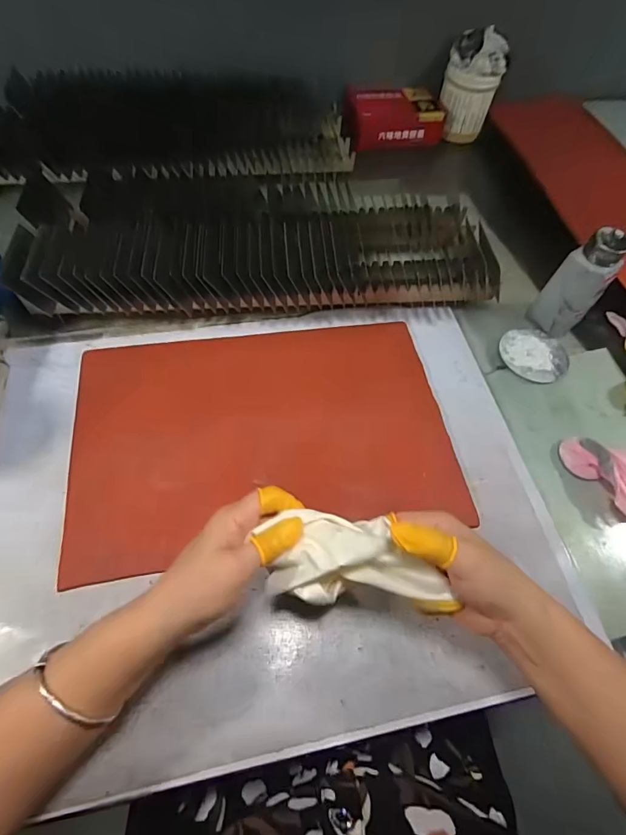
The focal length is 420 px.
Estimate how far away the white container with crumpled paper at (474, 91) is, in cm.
75.9
